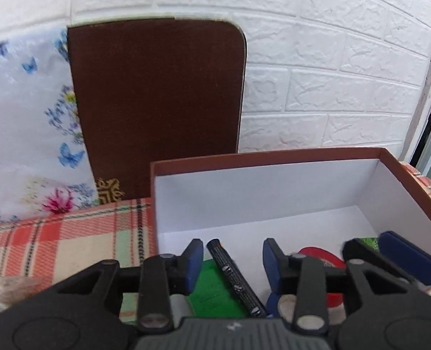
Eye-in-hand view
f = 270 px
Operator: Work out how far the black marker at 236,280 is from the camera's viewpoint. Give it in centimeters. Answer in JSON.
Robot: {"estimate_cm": 23.4}
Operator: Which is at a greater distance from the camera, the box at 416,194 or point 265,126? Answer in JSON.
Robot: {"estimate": "point 265,126"}
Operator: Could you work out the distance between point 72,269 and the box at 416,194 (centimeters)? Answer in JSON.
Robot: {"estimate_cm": 40.8}
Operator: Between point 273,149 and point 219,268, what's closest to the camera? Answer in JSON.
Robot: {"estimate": "point 219,268"}
